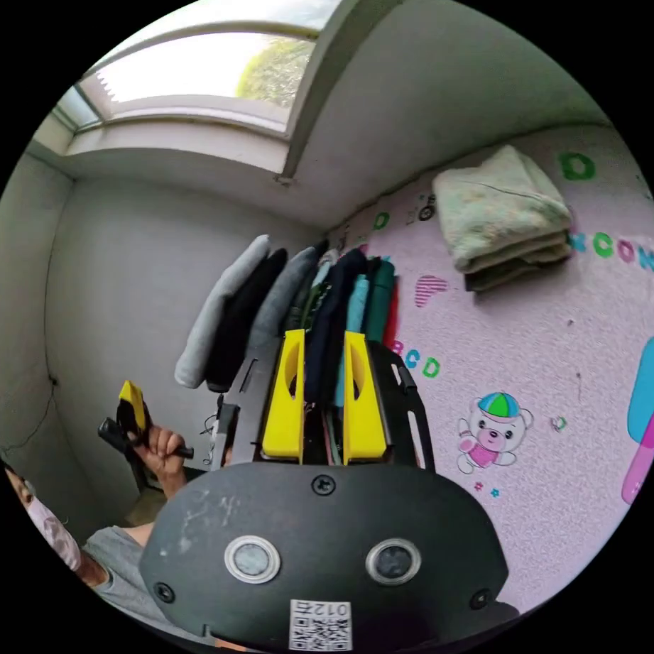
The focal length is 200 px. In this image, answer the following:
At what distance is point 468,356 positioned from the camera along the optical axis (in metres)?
0.378

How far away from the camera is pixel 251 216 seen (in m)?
1.275

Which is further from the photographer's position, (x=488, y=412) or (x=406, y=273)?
(x=406, y=273)

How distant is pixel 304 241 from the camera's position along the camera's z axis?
1.479 metres

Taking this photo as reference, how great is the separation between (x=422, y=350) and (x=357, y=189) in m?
0.859

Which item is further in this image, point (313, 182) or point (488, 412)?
point (313, 182)

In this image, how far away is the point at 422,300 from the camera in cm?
54.2

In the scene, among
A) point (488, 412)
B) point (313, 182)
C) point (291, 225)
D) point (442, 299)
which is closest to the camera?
point (488, 412)

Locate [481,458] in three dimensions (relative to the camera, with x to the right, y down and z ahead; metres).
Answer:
(0.312, 0.262, 0.273)

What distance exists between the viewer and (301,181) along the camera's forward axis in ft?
2.929

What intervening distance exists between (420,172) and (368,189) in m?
0.295

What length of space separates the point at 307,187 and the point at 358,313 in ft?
2.825

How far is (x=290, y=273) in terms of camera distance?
480 mm

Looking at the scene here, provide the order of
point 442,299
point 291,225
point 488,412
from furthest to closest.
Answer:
point 291,225, point 442,299, point 488,412

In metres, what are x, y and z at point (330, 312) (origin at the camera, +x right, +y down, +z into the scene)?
(0.009, -0.037, 0.514)

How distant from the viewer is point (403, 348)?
0.570 meters

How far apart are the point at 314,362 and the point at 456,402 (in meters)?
0.349

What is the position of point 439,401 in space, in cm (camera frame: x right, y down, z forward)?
(27.1, 17.7, 41.2)

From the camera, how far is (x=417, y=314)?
55.0cm

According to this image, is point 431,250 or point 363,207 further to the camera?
point 363,207

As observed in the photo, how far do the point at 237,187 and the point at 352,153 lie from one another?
2.614ft

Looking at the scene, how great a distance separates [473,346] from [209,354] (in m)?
0.585

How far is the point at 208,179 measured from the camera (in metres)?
0.915
